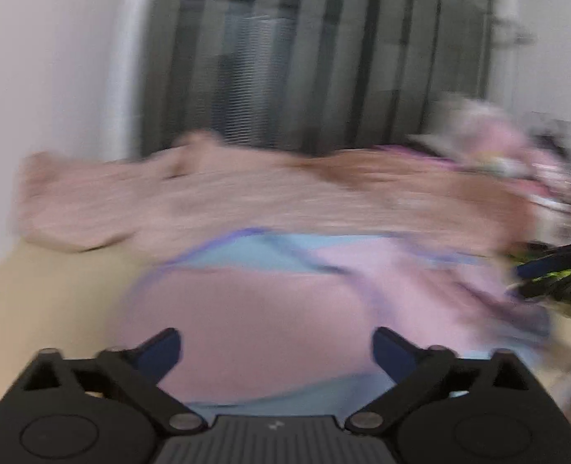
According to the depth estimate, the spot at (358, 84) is 89.6 cm from the camera.
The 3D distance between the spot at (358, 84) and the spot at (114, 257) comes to 87.9 cm.
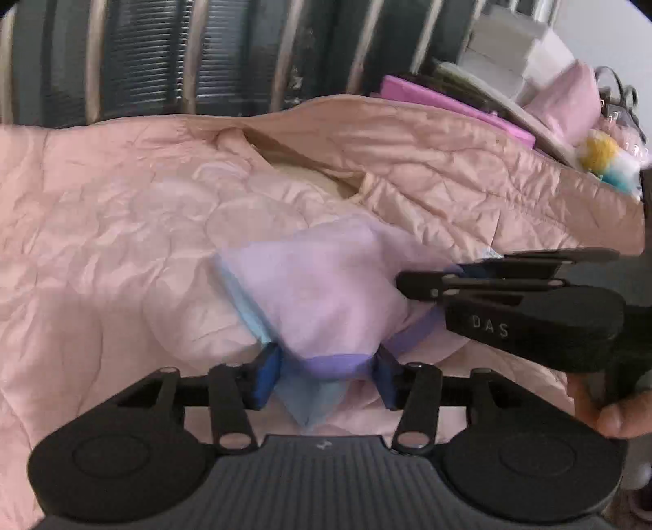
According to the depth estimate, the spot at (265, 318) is 15.5 cm from the camera.
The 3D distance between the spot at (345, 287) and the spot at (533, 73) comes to 53.2 cm.
